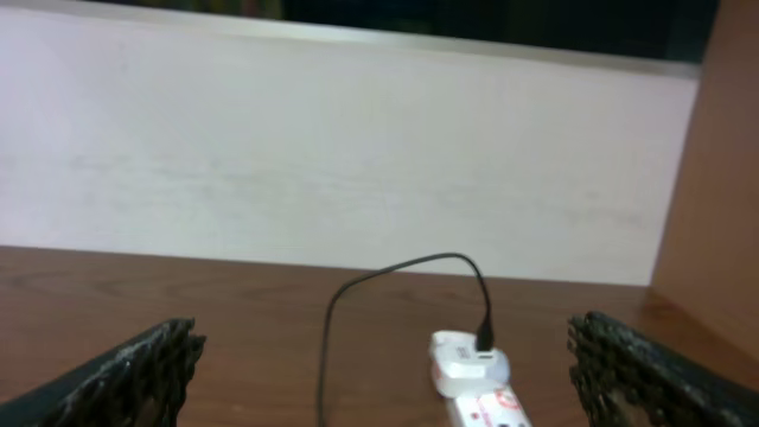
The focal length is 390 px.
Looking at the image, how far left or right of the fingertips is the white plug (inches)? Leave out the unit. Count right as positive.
3.3
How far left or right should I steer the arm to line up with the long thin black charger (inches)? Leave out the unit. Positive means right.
4.1
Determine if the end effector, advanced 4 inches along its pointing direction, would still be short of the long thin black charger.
yes
